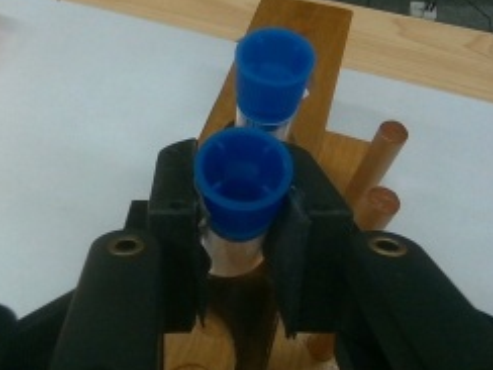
### Is the blue-capped tube at (x=241, y=178)'s width under 28mm? Yes or no?
Yes.

